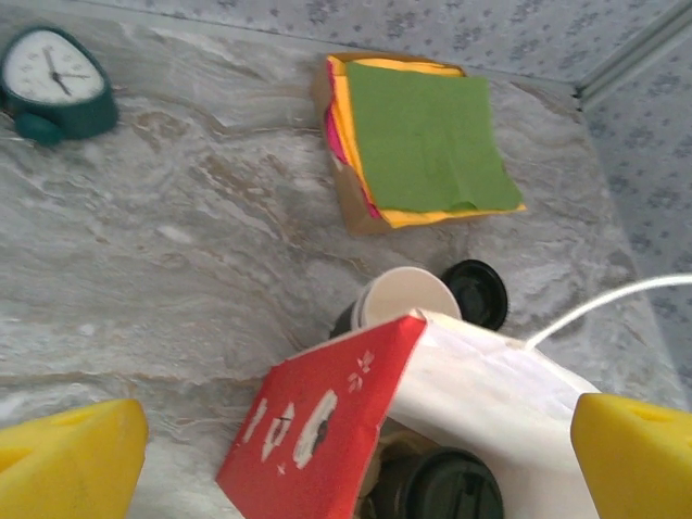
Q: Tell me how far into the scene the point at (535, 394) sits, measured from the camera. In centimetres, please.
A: 24.1 centimetres
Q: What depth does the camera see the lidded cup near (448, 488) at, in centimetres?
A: 30.7 centimetres
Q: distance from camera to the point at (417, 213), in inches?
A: 17.8 inches
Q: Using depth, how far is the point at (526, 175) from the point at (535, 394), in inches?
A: 18.7 inches
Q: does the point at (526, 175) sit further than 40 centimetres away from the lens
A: yes
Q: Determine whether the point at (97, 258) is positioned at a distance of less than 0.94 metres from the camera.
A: yes
